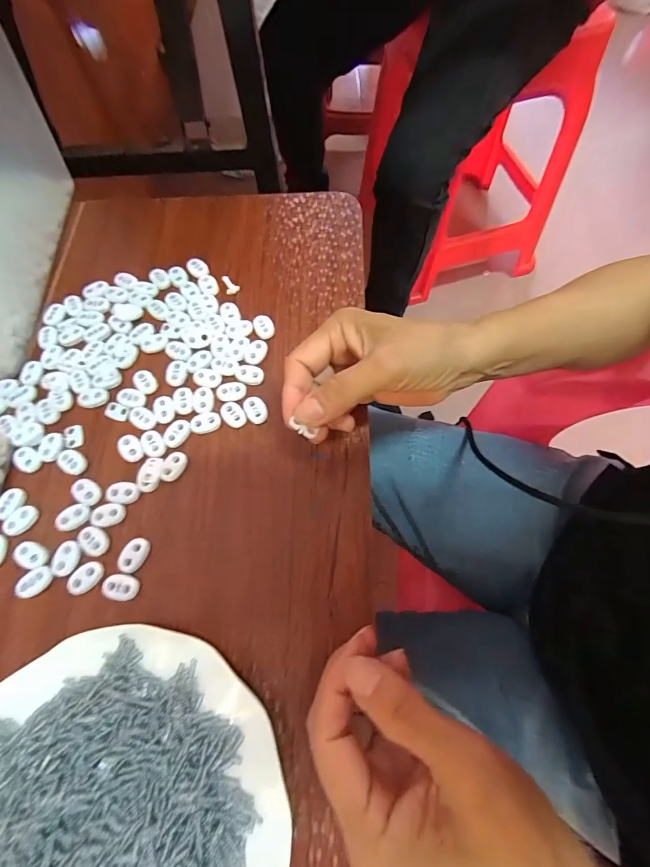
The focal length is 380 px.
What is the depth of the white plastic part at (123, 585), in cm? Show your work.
Edges: (101, 587), (139, 587)
Physical size ~ 2.5 cm
Size in the image = 139 - 101 = 38 px
Depth = focal length * physical size / size in the image = 380 * 2.5 / 38 = 25.0 cm
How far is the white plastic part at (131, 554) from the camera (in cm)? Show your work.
Edges: (143, 538), (123, 573)
Physical size ~ 2.7 cm
Size in the image = sqrt((143 - 123)**2 + (573 - 538)**2) = 40 px
Depth = focal length * physical size / size in the image = 380 * 2.7 / 40 = 25.6 cm
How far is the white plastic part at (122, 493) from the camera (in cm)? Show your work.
Edges: (105, 493), (140, 493)
Physical size ~ 2.5 cm
Size in the image = 140 - 105 = 35 px
Depth = focal length * physical size / size in the image = 380 * 2.5 / 35 = 27.1 cm
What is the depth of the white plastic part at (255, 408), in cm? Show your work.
Edges: (255, 396), (255, 425)
Physical size ~ 2.2 cm
Size in the image = 425 - 396 = 29 px
Depth = focal length * physical size / size in the image = 380 * 2.2 / 29 = 28.8 cm
